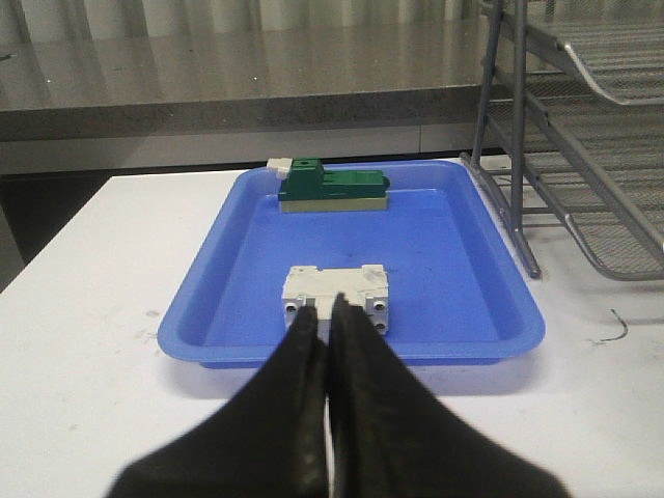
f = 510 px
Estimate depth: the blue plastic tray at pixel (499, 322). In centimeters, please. The depth is 36.8 centimeters.
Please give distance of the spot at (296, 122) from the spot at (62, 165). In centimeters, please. It comes to 32.3 centimeters.
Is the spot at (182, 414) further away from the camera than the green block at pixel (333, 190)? no
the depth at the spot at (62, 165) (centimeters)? Close to 69.3 centimeters.
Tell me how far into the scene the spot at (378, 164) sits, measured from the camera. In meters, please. The camera is 0.593 meters from the spot at (378, 164).
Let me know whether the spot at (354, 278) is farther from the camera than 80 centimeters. no
